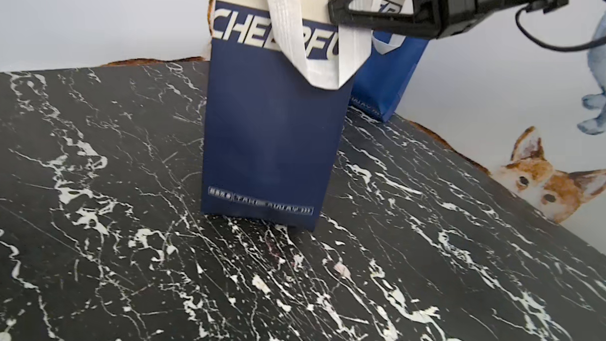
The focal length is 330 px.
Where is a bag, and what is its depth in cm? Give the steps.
Pixel: (287, 61)
Endpoints: (212, 49), (360, 66)
Size in the image = √((360 − 212)² + (66 − 49)²) = 149 px
True size ≈ 11.6 cm
Distance = focal length × true size ÷ size in the image = 330 × 11.6 ÷ 149 = 25.7 cm
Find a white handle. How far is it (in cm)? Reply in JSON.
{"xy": [326, 73], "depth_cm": 26.1}
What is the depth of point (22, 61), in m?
0.449
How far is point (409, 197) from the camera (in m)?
0.482
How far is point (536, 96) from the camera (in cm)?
57.3
